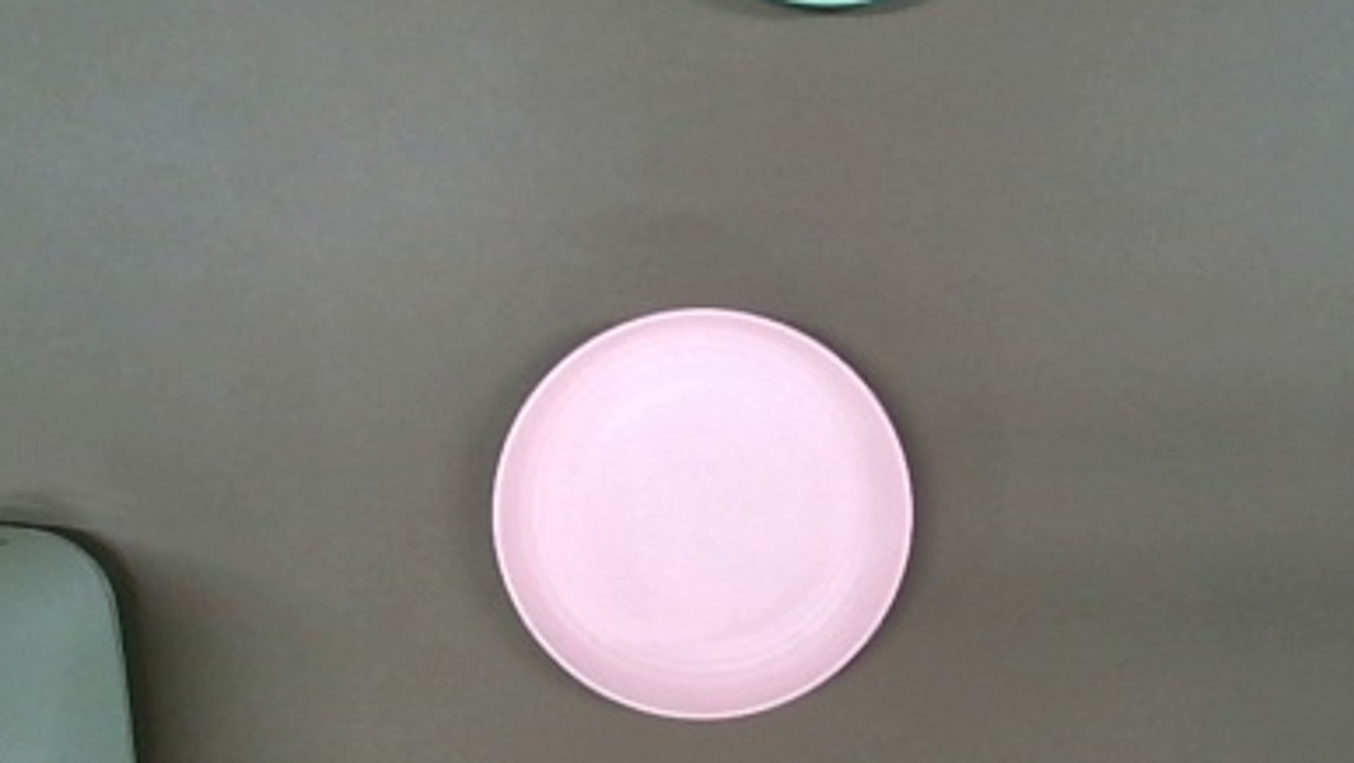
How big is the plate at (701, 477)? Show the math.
Physical span: about 19.8 cm
Edge pixels: (495, 514), (911, 514)
Span in pixels = 911 - 495 = 416 px
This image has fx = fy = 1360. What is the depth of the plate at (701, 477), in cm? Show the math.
Depth = focal length * physical span / span in pixels = 1360 * 19.8 / 416 = 64.7 cm
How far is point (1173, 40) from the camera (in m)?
0.64
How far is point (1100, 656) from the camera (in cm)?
67.0
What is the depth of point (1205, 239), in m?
0.65
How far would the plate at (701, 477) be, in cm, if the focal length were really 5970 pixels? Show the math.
Depth = focal length * physical span / span in pixels = 5970 * 19.8 / 416 = 284.1 cm
